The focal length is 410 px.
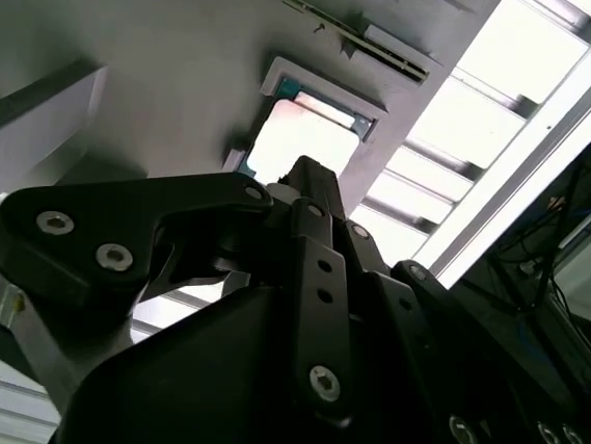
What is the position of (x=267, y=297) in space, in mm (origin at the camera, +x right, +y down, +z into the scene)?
(-6, 16, 88)

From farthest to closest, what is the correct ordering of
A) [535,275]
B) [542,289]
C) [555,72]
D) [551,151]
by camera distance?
[535,275]
[542,289]
[551,151]
[555,72]

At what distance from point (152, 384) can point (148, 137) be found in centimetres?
16.6

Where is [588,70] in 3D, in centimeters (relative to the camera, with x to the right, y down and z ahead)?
(13.7, -7.1, 19.3)

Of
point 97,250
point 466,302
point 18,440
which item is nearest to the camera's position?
point 97,250

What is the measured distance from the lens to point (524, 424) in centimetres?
8.3

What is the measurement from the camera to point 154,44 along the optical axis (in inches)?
7.01

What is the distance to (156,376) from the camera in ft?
0.20

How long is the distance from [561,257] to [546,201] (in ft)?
0.52

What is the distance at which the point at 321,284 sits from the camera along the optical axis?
0.09 metres

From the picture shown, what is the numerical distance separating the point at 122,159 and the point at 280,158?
0.277ft

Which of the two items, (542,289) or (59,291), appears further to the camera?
(542,289)

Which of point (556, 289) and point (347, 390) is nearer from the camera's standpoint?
point (347, 390)

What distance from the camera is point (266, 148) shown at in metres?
0.19

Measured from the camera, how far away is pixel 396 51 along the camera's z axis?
0.16 meters

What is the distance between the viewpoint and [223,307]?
0.08 m

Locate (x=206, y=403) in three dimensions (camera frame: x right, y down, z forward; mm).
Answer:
(-13, 27, 62)

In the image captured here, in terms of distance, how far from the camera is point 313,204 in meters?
0.13

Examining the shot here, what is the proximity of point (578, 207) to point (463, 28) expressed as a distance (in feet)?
3.79

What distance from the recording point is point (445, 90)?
0.20 metres

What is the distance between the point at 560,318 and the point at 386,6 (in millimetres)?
1056

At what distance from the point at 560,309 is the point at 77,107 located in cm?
113.0

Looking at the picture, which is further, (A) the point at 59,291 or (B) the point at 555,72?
(B) the point at 555,72
